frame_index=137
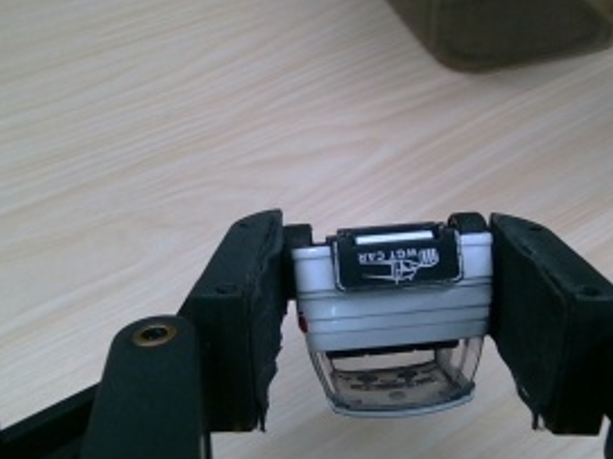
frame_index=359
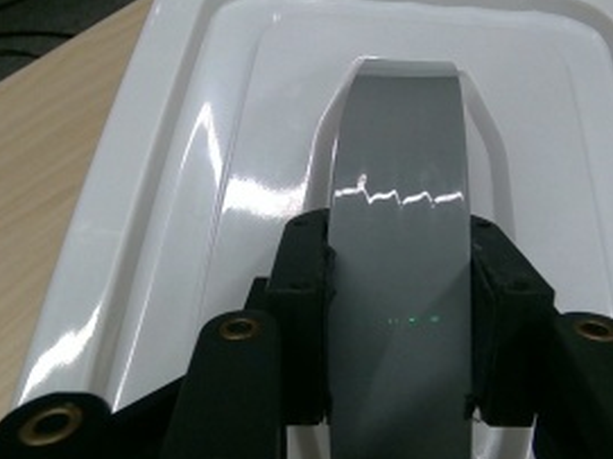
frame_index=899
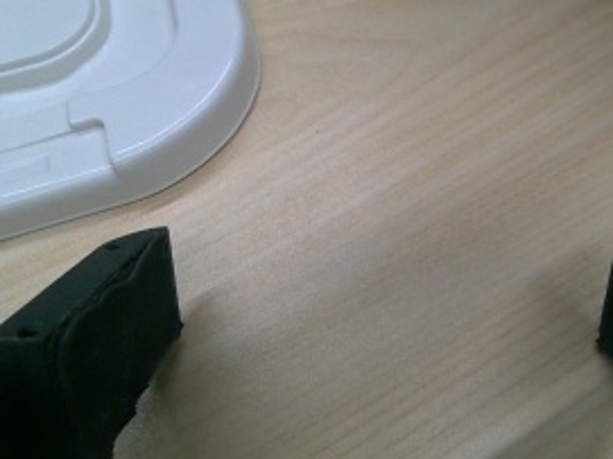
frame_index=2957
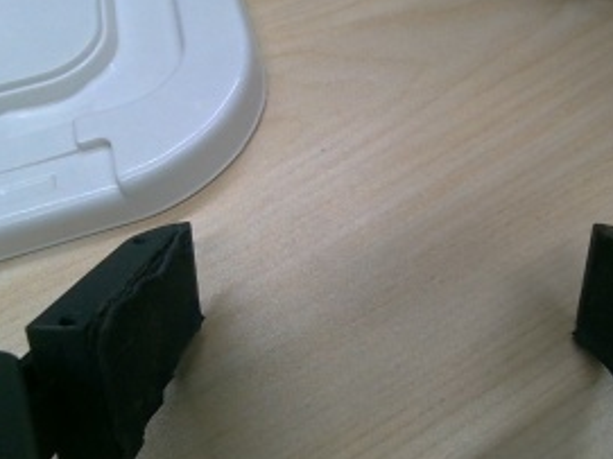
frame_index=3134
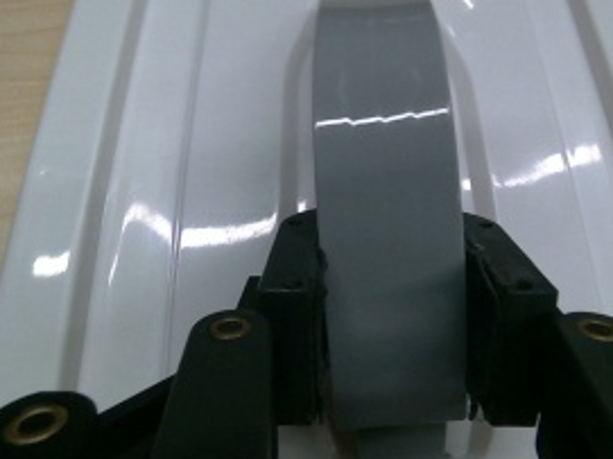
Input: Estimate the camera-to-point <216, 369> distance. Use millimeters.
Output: 61
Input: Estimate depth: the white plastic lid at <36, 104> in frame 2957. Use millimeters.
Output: 129
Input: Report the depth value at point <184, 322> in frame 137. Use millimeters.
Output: 74
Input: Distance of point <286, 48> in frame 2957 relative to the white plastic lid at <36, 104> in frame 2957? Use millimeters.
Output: 67
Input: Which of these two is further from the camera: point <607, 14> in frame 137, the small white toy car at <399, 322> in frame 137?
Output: point <607, 14> in frame 137
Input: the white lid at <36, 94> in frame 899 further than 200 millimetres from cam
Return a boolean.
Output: False
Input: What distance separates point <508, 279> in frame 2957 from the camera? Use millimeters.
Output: 105
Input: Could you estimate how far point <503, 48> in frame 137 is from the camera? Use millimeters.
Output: 266
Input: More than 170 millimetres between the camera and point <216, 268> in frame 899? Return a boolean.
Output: False
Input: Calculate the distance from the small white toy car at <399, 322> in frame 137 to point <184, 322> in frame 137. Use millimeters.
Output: 42
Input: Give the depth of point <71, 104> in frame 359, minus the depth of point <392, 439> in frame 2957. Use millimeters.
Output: 261
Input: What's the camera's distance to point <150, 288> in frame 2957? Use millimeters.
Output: 76
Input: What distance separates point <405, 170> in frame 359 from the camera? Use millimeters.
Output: 97
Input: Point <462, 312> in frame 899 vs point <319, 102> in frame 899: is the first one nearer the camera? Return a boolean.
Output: True
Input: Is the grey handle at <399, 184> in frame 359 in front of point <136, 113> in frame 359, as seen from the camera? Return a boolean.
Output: True
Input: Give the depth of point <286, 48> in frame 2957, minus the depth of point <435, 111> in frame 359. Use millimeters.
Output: 32
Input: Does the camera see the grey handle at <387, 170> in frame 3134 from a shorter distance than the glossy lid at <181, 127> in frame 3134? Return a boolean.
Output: True
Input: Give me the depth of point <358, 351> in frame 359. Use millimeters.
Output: 86
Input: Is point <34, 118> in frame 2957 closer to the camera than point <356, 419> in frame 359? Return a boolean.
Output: False
